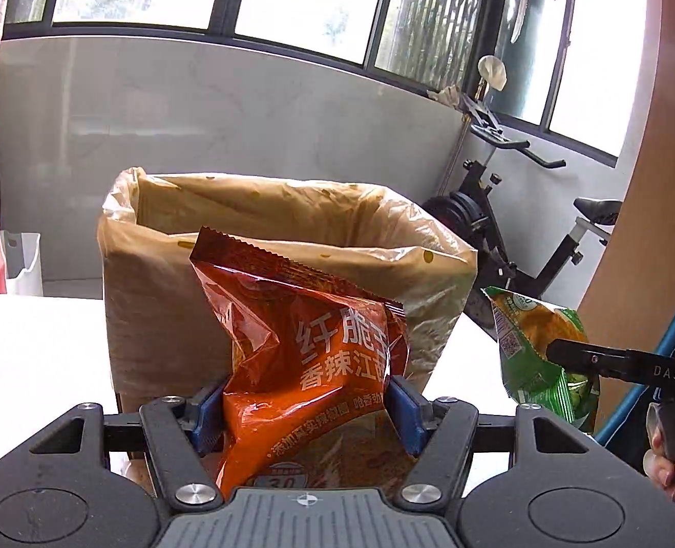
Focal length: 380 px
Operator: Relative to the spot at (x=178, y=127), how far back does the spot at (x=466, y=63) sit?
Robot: 70.7 cm
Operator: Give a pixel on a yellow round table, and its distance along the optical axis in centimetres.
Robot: not found
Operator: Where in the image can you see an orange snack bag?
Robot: (x=310, y=358)
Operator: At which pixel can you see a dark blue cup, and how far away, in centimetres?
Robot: dark blue cup not visible
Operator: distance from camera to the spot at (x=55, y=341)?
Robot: 38.6 cm
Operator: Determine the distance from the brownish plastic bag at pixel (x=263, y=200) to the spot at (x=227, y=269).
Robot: 31.3 cm
